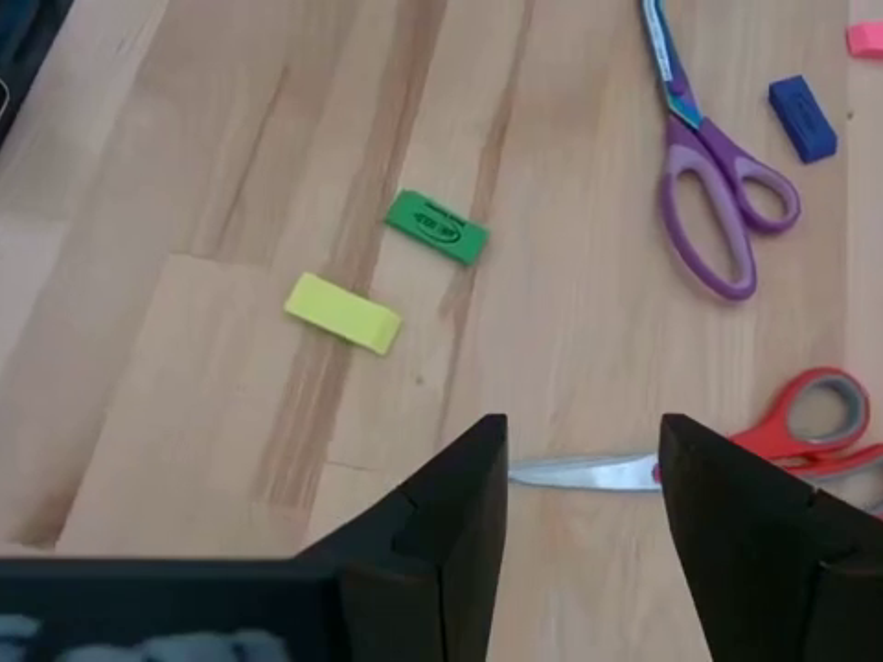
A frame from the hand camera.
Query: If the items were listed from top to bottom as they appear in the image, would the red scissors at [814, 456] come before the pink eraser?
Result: No
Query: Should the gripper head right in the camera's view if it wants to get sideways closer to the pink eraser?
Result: Yes
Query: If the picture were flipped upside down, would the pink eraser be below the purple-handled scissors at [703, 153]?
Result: Yes
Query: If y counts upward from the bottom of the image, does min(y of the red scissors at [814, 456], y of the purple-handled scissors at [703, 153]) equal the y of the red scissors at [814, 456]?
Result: Yes
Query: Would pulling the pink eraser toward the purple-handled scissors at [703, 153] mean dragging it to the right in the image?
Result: No
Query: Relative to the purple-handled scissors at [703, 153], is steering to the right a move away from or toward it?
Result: Toward
